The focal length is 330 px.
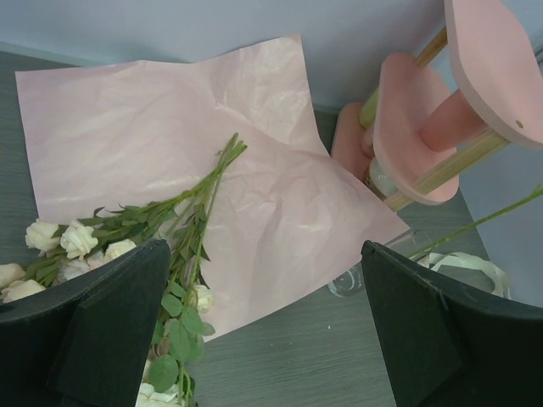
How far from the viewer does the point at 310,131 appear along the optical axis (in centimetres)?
74.4

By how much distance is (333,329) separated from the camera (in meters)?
0.58

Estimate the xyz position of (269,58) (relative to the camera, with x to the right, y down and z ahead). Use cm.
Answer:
(-0.6, -30.4, 68.8)

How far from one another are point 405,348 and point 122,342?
88 mm

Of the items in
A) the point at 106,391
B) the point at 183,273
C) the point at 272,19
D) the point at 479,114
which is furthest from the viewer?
the point at 272,19

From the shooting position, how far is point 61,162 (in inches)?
20.65

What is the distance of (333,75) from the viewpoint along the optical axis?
2.581 feet

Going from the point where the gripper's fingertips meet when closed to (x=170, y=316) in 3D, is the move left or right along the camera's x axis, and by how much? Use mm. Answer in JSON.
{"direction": "left", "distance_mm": 130}

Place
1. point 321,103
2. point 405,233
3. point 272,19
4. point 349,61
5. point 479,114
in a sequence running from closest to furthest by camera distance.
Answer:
point 479,114
point 405,233
point 272,19
point 349,61
point 321,103

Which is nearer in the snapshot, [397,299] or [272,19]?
[397,299]

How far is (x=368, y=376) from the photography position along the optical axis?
0.57 m

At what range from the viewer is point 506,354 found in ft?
0.20

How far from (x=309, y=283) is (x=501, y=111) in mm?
365

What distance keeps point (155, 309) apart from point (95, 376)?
46mm

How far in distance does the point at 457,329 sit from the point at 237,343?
48.3 cm

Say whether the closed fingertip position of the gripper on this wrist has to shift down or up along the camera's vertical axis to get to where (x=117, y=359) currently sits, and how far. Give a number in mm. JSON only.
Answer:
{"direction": "down", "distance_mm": 28}

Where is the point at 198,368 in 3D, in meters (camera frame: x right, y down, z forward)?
(-0.105, 0.234, 0.475)

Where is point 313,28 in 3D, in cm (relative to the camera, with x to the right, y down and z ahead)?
(8.3, -35.7, 66.7)

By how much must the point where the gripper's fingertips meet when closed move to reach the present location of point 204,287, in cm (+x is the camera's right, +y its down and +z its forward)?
(-9.9, 10.5, 34.9)

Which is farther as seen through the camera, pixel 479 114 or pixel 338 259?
pixel 338 259

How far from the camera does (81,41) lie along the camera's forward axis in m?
0.62

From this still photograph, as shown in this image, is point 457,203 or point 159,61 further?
point 457,203

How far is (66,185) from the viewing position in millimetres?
513

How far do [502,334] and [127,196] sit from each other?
562 mm

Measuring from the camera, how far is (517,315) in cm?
6.4

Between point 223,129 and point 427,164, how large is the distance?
1.301 feet

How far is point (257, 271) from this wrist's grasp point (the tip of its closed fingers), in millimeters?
434
